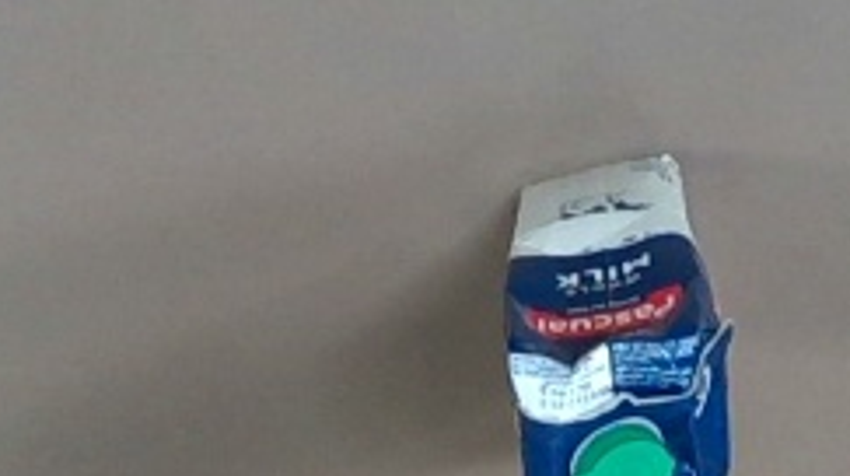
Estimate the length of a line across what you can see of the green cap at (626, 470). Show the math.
Physical span ≈ 3.2 cm
Endpoints: (575, 470), (673, 470)
Apparent span = 673 - 575 = 98 px
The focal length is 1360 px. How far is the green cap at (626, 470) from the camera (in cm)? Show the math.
Depth = focal length · physical span / apparent span = 1360 · 3.2 / 98 = 44.4 cm
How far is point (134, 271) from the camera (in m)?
0.646
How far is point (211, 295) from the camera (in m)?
0.645
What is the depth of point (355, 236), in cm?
64.0
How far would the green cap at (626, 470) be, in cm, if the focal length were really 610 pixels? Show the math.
Depth = focal length · physical span / apparent span = 610 · 3.2 / 98 = 19.9 cm
